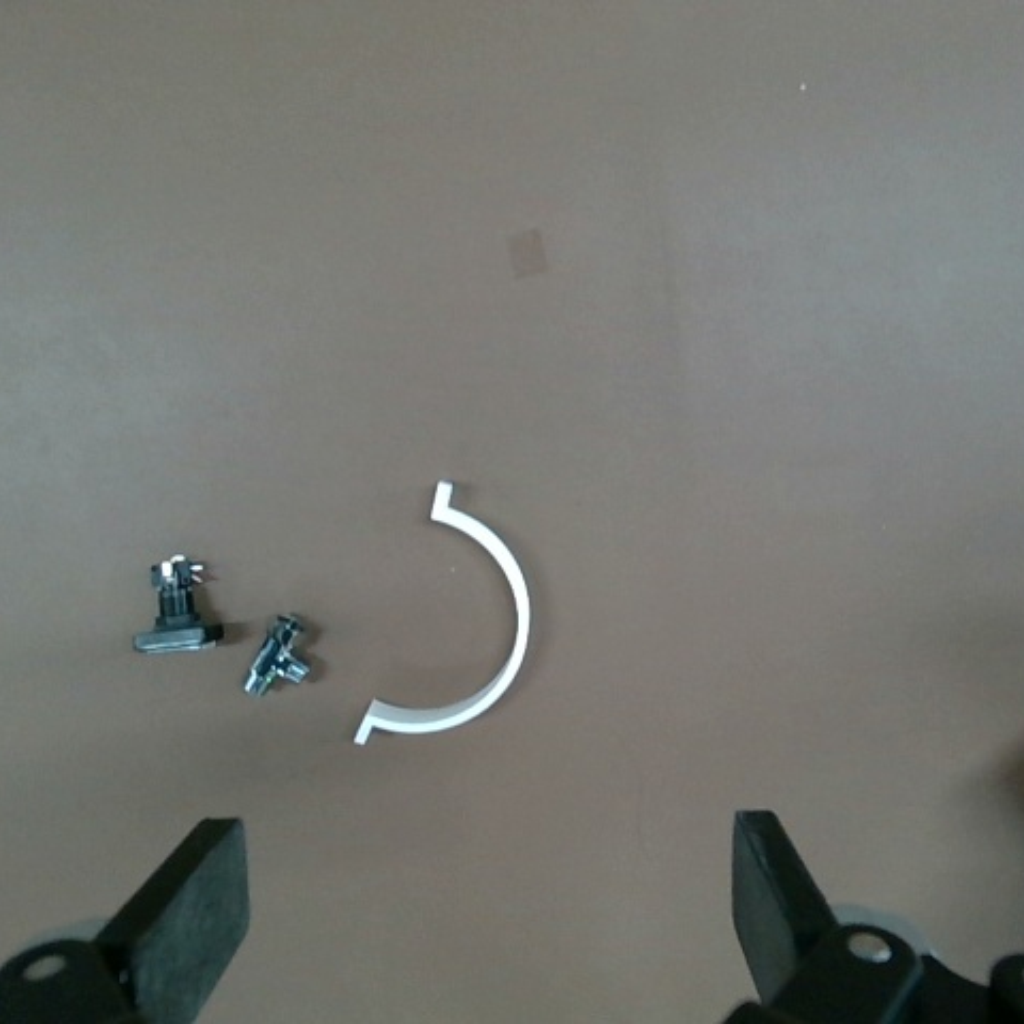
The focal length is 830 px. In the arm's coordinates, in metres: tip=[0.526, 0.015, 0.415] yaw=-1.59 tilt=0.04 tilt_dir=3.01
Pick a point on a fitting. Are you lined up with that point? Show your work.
Fitting: at (278, 656)
Where the gripper would land: (535, 532)
Offset right in the picture ≈ -0.180 m
Offset up in the picture ≈ -0.081 m
Picture right, in the arm's axes = (cos(yaw), sin(yaw)) = (cos(-1.59), sin(-1.59)) = (-0.019, -1.000)
Picture up, in the arm's axes = (-sin(yaw), cos(yaw)) = (1.000, -0.019)
Move = offset right × picture right + offset up × picture up = -0.180 × (-0.019, -1.000) + (-0.081) × (1.000, -0.019) = (-0.078, 0.182) m
Goal = tip + move = (0.526, 0.015) + (-0.078, 0.182) = (0.448, 0.197) m
Distance to move = √((-0.078)² + 0.182²) = 0.198 m
Lined up (within 0.02 m)? 0.198 ≥ 0.02, so no
